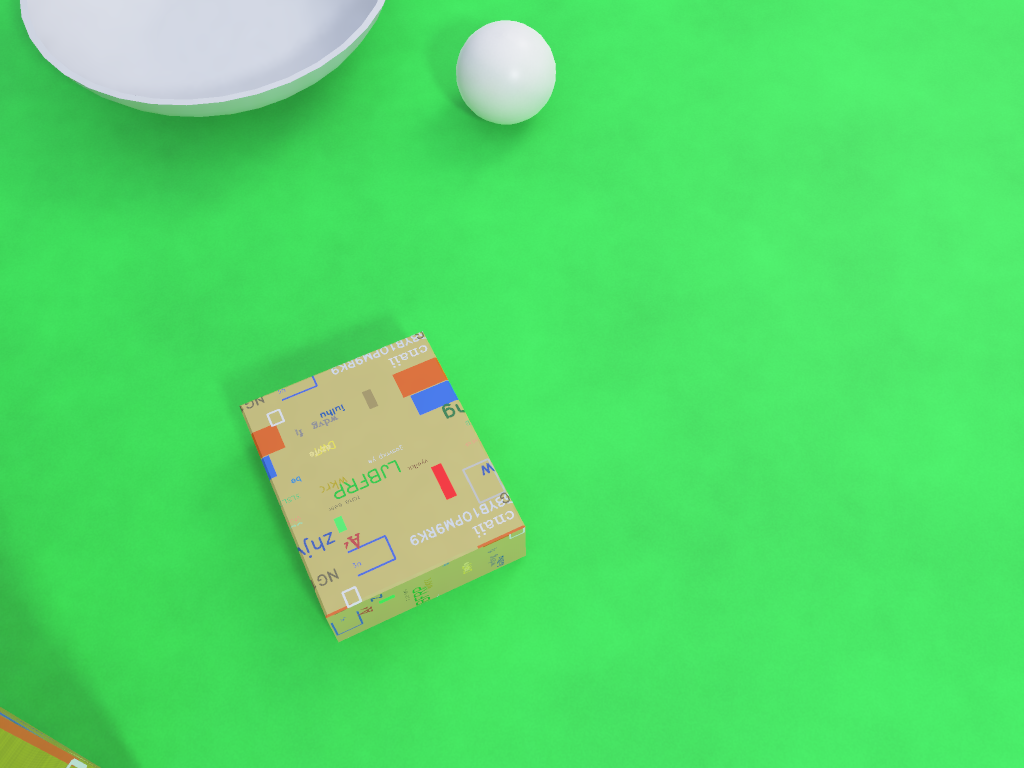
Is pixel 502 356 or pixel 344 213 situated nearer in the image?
pixel 502 356

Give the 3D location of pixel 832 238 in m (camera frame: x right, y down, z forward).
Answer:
(0.132, -0.060, 0.449)

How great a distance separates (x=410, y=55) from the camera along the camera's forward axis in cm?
50.4

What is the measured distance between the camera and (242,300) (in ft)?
1.436

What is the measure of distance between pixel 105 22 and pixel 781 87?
1.018 feet

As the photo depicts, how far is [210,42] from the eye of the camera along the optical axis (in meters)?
0.505

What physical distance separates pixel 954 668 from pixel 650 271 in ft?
0.607

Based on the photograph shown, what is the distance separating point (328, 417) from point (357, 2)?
0.222 meters

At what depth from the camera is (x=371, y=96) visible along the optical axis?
1.614ft

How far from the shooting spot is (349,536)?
35.7cm

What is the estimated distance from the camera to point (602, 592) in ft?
1.232

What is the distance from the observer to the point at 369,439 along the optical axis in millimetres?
375

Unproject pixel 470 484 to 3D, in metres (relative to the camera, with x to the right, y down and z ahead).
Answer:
(-0.014, 0.034, 0.366)

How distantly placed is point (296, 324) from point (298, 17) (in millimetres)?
169

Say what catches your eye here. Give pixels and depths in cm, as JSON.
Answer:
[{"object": "ball", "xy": [505, 72], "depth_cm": 44.8}]

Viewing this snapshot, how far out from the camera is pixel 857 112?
48.3 centimetres

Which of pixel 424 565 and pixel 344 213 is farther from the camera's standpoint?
pixel 344 213
